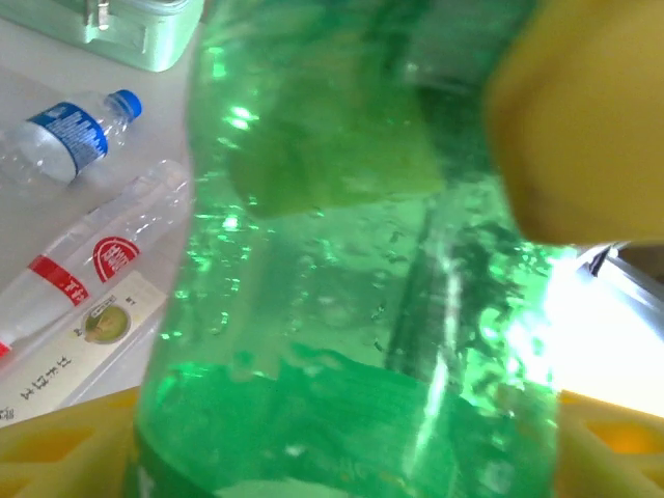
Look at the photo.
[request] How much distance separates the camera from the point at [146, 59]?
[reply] around 19.2in
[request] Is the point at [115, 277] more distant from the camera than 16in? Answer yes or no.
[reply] no
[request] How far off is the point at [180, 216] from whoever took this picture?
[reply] around 14.4in
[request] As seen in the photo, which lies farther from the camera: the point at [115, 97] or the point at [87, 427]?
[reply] the point at [115, 97]
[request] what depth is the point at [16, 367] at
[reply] around 9.6in
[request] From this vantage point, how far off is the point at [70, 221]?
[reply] around 14.2in
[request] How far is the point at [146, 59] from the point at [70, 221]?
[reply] around 9.5in
